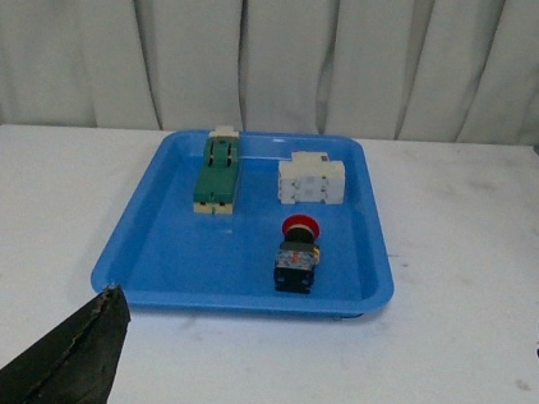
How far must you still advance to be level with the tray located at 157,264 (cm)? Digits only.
32.1
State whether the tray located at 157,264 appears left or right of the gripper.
left
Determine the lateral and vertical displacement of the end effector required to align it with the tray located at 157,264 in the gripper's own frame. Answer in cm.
12.8 to the left, 24.8 down
